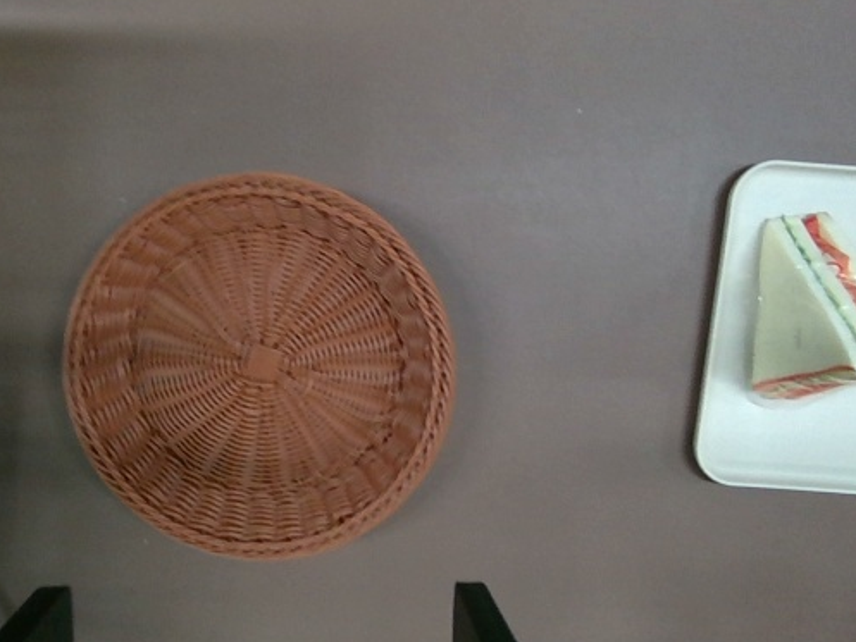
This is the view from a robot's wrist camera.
### Which way must the camera pan, left or right, for the sandwich to arrive at the middle of the frame?
right

### If the image were cropped to keep only x >= width / 2, would the part of the basket at x=259, y=362 be cut out?
yes

### To get the sandwich out of the picture by the longest sideways route, do I slide it left or right?
left

### Would nudging the camera rightward bring the basket at x=259, y=362 closer to the middle of the view?
no

